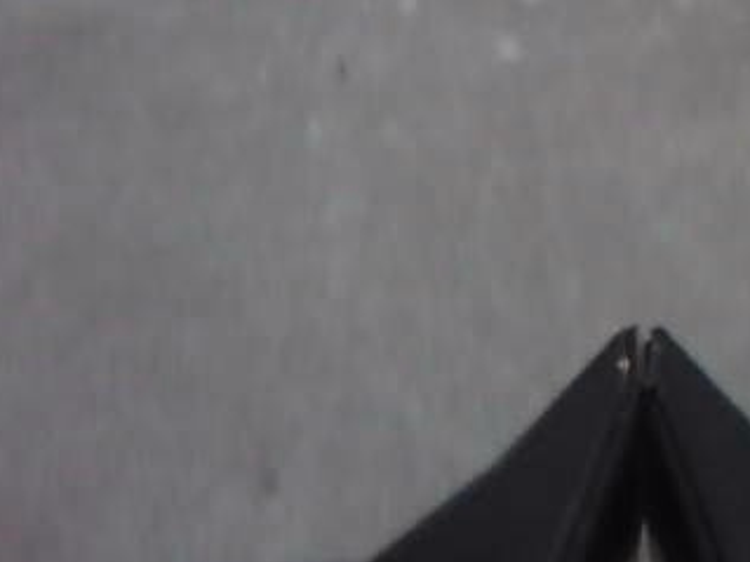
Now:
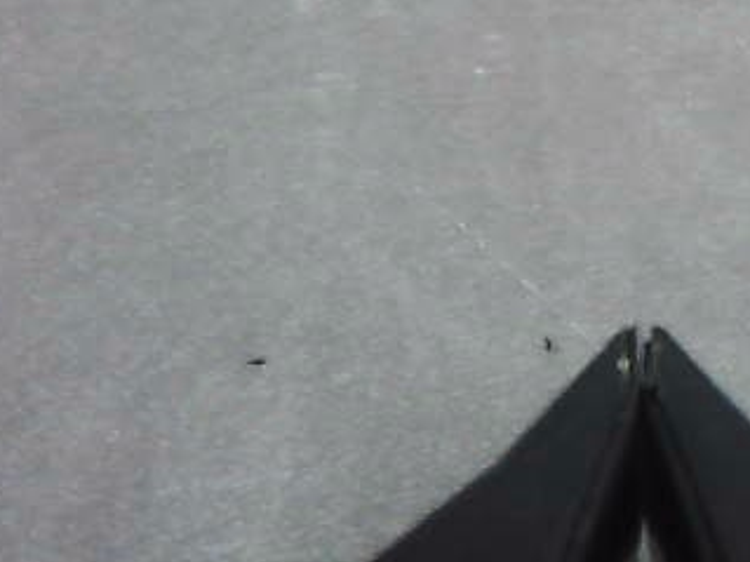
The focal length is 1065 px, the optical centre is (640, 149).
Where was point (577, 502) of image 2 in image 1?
on the gripper
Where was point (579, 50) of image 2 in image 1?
[581, 166]
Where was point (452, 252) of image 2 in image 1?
[458, 366]
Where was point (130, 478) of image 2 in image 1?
out of view
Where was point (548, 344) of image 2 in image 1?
hidden
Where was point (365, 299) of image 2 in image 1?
[373, 414]
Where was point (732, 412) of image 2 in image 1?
on the gripper
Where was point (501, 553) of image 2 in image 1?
on the gripper
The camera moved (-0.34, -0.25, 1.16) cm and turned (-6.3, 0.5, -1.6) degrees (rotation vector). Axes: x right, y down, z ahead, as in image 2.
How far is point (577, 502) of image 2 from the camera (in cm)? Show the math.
In image 1: it moves with the camera, so can't triangulate
Estimated depth ≈ 8.9 cm
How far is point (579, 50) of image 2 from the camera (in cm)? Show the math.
In image 1: (581, 166)
Lens distortion: small
Corrected for the turn = (581, 166) rotated by (6.3, -0.5, 1.6) degrees = (573, 47)
Parallax in x = 573 − 579 = -6 px, too small to triangulate
Estimated depth ≈ 40.0 cm
